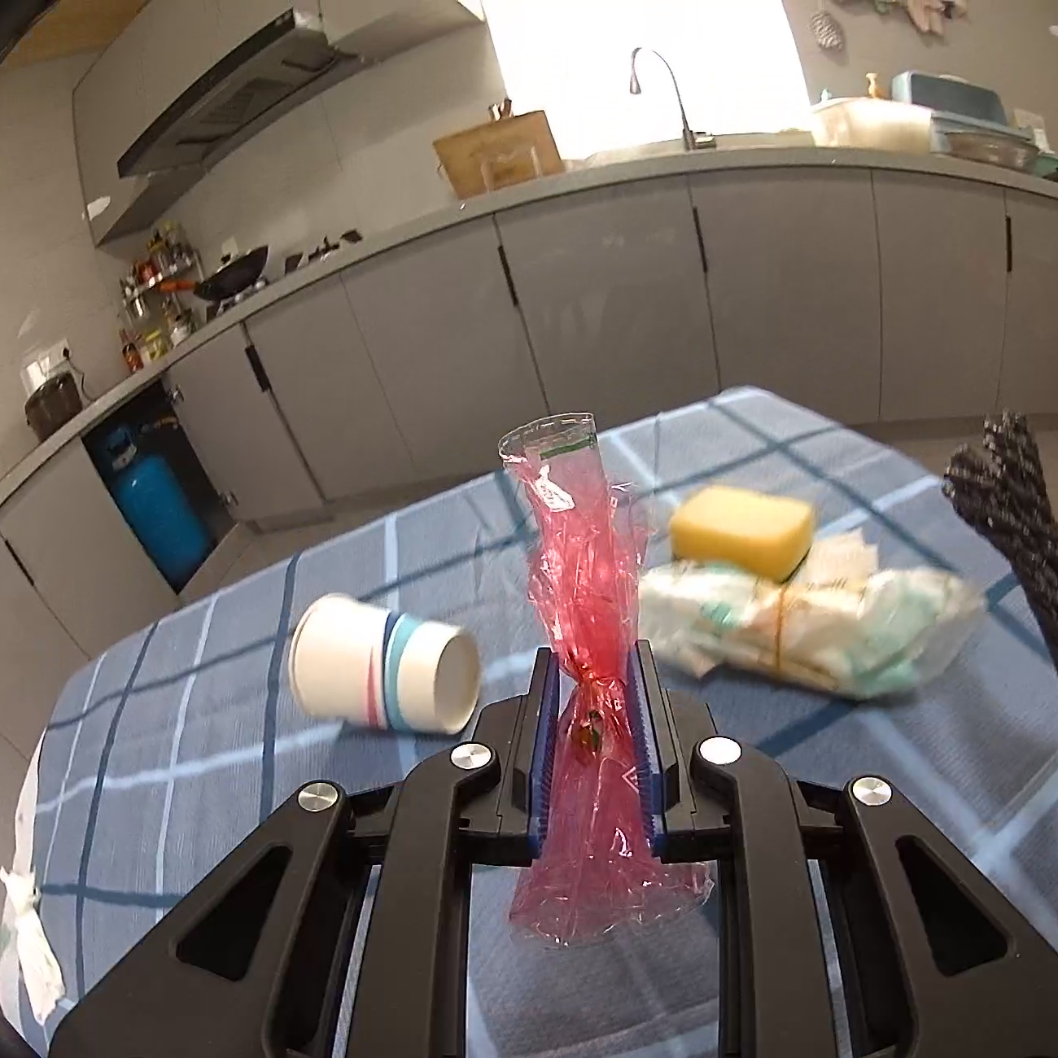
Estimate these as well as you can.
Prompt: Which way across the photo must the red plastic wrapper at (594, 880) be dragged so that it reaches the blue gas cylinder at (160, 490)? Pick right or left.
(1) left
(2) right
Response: 1

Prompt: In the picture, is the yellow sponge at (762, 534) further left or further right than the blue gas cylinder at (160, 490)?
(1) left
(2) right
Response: 2

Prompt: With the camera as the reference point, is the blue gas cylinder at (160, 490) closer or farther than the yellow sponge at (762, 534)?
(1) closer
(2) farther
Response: 2

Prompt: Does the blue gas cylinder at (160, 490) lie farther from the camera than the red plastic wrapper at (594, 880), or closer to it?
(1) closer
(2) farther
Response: 2

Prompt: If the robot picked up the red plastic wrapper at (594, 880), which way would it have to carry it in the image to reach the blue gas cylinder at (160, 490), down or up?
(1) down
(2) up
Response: 2

